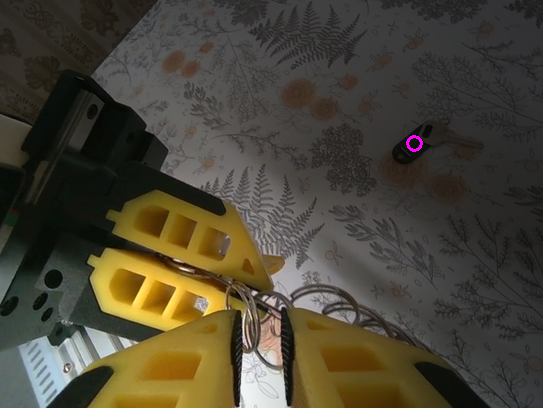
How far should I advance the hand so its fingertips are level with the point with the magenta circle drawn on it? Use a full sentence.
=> Counting only the direction the gripper points, the point with the magenta circle drawn on it is ahead of the jaw tips by 24.1 cm.
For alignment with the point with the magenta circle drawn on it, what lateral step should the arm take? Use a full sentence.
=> The side-to-side move that centers the gripper on the point with the magenta circle drawn on it is 14.6 cm to the right.
